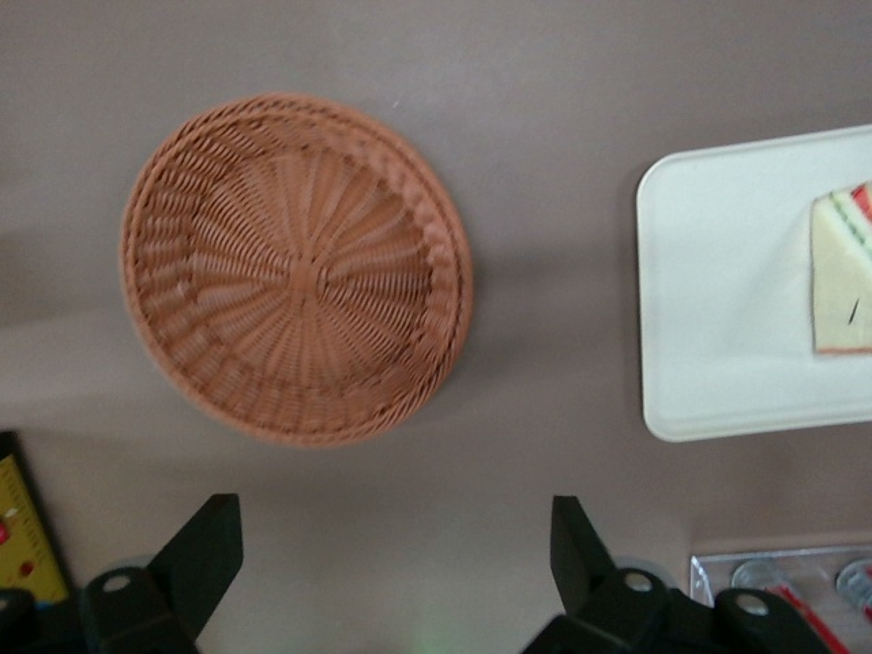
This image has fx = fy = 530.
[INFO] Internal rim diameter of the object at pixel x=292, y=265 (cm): 27.5
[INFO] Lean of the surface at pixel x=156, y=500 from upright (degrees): 90
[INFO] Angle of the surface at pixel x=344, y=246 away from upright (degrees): 89
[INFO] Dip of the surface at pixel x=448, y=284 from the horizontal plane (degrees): 61
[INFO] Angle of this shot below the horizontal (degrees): 72
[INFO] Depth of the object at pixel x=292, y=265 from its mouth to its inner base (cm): 4.8
